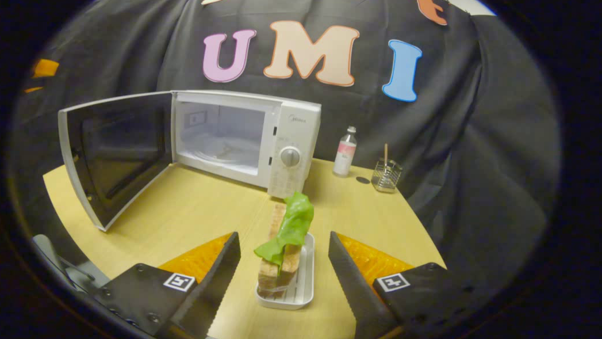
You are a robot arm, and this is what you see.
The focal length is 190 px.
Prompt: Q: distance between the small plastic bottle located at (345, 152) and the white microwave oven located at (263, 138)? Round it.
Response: The Euclidean distance from the small plastic bottle located at (345, 152) to the white microwave oven located at (263, 138) measures 31 centimeters.

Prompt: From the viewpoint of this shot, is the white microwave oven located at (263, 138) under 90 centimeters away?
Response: Yes.

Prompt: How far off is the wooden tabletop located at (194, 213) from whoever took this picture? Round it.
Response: Along the camera's viewing axis, the wooden tabletop located at (194, 213) is 32 centimeters out.

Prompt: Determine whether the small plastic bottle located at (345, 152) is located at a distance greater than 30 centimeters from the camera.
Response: Yes.

